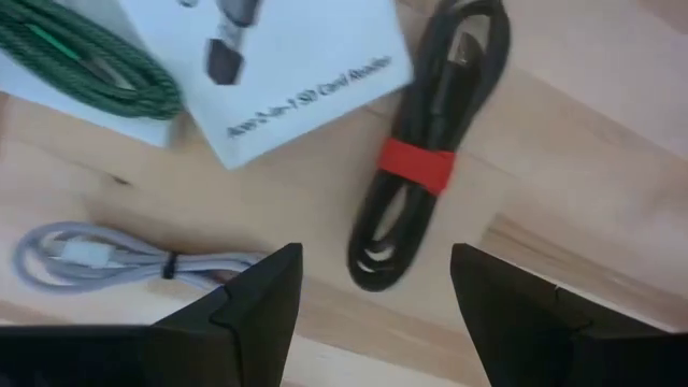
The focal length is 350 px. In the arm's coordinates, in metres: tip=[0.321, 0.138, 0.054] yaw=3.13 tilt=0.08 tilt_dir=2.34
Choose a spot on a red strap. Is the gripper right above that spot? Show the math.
Red strap: pixel (424, 166)
Spot straight below the gripper: (362, 190)
Gap right in the image ~ 0.023 m
Gap up in the image ~ 0.015 m
Image right, in the arm's axes = (cos(yaw), sin(yaw)) = (cos(3.13), sin(3.13)) = (-1.000, 0.012)
Image up, in the arm's axes = (-sin(yaw), cos(yaw)) = (-0.012, -1.000)
Move = gap right * image right + gap up * image up = 0.023 * (-1.000, 0.012) + 0.015 * (-0.012, -1.000) = (-0.023, -0.015) m
New position = tip + move = (0.321, 0.138) + (-0.023, -0.015) = (0.298, 0.123) m
Length of the move = sqrt((-0.023)**2 + (-0.015)**2) = 0.027 m
Lined up (within 0.02 m)? 0.027 >= 0.02, so no
